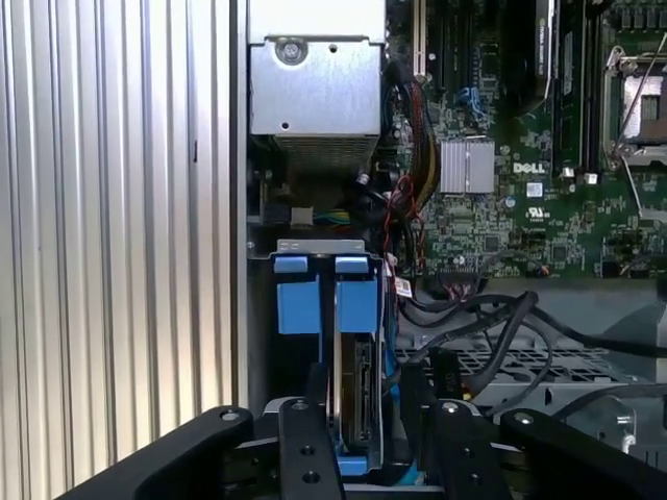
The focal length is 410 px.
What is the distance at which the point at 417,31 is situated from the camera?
323 millimetres

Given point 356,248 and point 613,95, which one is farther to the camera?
point 613,95

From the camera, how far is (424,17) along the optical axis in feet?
1.063

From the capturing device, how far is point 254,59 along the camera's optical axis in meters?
0.193

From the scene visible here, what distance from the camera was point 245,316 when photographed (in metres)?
0.200

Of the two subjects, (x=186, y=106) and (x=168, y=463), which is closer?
(x=168, y=463)

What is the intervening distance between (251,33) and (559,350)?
0.326 metres

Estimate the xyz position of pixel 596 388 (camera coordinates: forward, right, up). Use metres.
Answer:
(0.268, 0.173, -0.087)

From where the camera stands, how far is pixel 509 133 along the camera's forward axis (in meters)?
0.341

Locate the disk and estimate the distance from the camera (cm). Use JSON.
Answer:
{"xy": [355, 401], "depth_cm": 21.9}

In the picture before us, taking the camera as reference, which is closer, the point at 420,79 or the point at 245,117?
the point at 245,117

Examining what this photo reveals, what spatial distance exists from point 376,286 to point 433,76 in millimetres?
215

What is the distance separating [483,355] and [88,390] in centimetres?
34.0

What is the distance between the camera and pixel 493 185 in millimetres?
342

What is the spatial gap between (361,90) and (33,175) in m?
0.313

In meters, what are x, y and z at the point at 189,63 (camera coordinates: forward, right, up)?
(0.354, -0.124, 0.167)

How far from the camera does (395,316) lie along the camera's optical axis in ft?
0.927

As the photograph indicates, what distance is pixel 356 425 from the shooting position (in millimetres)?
219
